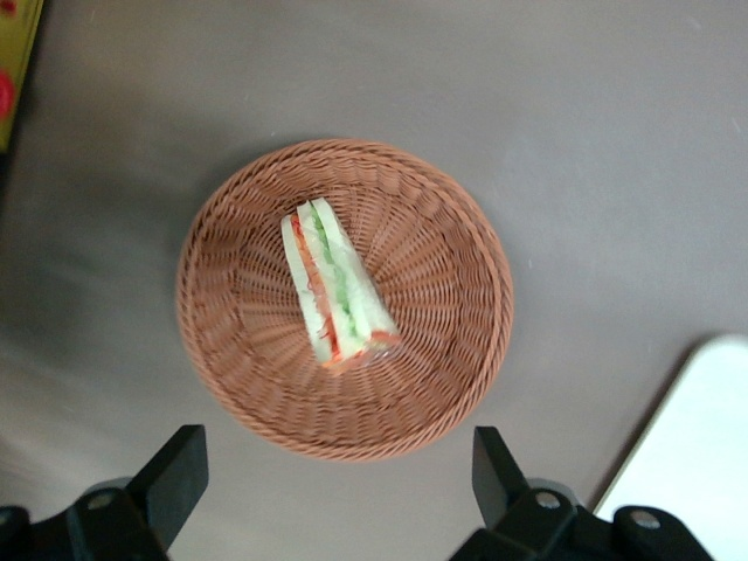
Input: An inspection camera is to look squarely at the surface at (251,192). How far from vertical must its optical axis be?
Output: 62°
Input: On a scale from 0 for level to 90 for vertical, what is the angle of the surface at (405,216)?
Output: 12°
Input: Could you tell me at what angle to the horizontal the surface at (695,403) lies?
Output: 4°
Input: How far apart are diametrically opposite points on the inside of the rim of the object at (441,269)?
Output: 27 centimeters
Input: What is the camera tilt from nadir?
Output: 15°
